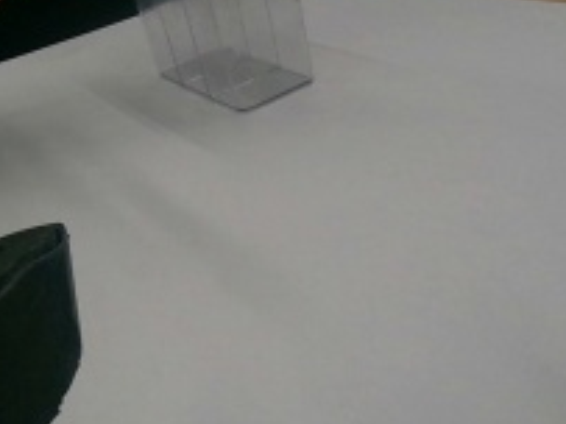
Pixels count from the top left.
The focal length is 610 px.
Operator: How far off is the box at pixel column 227, row 4 from whoever took this picture?
A. 35.1 cm
B. 62.6 cm
C. 11.0 cm
D. 19.7 cm
Robot: A
Operator: How far off is the spot at pixel column 255, row 375 from whoever took this picture?
A. 20.2 cm
B. 4.9 cm
C. 7.9 cm
D. 12.6 cm
Robot: A
Operator: How far off is the spot at pixel column 453, row 177 from whoever took this picture?
A. 4.1 cm
B. 7.8 cm
C. 14.7 cm
D. 27.8 cm
Robot: D
Operator: How far off is the spot at pixel column 483, row 154 from whoever took this picture?
A. 28.8 cm
B. 41.8 cm
C. 60.8 cm
D. 19.8 cm
Robot: A
Operator: How far off is the spot at pixel column 316, row 297 from whoever took this picture?
A. 15.2 cm
B. 10.2 cm
C. 22.8 cm
Robot: C
Operator: How far off is the spot at pixel column 73, row 87 from whoever took this picture?
A. 46.9 cm
B. 23.2 cm
Robot: A
Operator: how far away is the spot at pixel column 15, row 277 from the camera in this shot
A. 7.2 cm
B. 1.9 cm
C. 3.7 cm
Robot: A
Operator: In three-dimensional space, how far apart are the box at pixel column 227, row 4 and the spot at pixel column 255, row 375?
A. 40.5 cm
B. 23.1 cm
Robot: B
